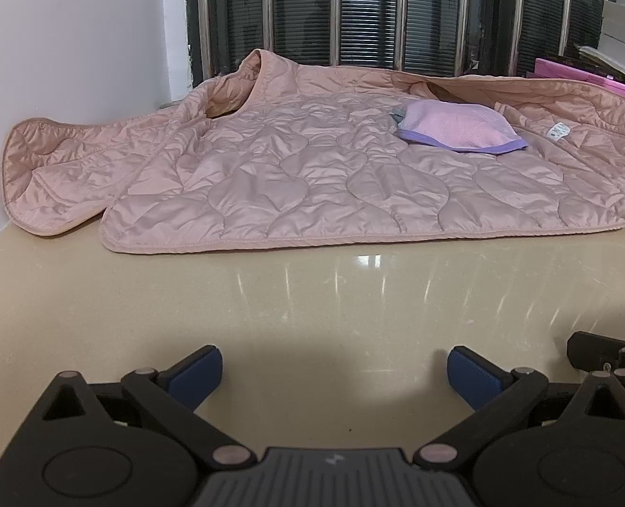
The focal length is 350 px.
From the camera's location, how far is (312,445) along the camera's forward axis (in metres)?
0.12

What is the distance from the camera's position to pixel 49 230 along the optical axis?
10.15 inches

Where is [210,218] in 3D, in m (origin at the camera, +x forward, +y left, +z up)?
(0.244, 0.072, 0.025)

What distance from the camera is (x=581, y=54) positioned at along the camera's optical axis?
1.778 ft

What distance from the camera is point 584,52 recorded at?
1.707 feet

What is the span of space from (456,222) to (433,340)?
0.358 feet

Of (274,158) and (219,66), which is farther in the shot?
(219,66)

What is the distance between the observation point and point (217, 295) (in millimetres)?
195

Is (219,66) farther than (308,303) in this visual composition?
Yes

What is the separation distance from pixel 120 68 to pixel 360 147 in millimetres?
504

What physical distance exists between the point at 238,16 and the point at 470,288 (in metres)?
0.73

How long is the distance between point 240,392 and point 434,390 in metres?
0.08

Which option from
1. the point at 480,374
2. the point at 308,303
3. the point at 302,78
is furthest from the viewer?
the point at 302,78

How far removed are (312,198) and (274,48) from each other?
0.53 metres

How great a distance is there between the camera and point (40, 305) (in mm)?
190

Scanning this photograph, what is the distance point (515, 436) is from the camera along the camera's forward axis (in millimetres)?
54

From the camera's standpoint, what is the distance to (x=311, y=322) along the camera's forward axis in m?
0.18

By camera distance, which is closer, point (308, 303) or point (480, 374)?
point (480, 374)

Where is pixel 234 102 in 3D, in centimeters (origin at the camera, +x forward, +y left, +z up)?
(56.0, 13.7, 25.9)

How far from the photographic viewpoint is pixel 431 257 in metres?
0.22

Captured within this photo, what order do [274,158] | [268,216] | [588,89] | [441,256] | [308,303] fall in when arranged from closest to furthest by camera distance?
1. [308,303]
2. [441,256]
3. [268,216]
4. [274,158]
5. [588,89]

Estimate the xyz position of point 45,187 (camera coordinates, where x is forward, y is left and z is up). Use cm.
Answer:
(32.9, 32.0, 8.1)

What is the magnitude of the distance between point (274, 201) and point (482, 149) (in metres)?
0.26
